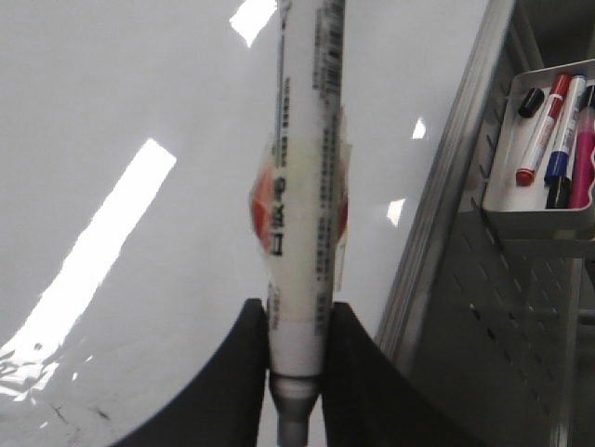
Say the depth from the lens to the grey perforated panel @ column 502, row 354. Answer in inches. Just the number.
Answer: 16.7
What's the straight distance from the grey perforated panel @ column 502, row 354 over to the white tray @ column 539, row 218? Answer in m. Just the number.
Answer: 0.129
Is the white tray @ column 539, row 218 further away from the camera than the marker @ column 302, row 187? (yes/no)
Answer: Yes
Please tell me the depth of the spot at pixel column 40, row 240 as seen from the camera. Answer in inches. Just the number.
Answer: 8.5
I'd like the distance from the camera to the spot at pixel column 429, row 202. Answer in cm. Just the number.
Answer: 25.0
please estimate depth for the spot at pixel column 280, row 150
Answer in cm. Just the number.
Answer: 10.1
